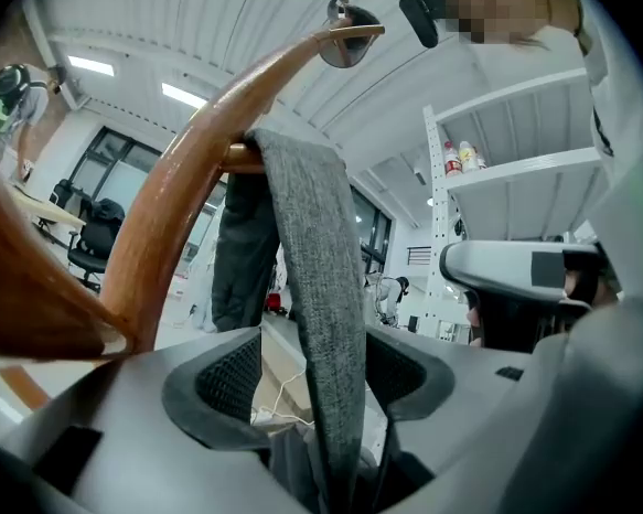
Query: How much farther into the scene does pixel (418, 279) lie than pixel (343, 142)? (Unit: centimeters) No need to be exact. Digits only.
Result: 373
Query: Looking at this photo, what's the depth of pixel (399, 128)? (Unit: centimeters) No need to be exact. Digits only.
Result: 154
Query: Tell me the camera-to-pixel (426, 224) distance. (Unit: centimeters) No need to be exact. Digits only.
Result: 595
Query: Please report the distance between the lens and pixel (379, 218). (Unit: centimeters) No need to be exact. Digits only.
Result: 589
